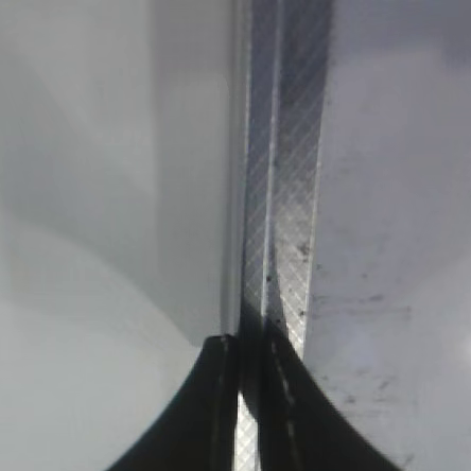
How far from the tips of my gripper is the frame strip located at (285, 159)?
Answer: Something like 50mm.
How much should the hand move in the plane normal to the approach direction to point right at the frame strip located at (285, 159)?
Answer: It's 8mm to the right and 49mm up.
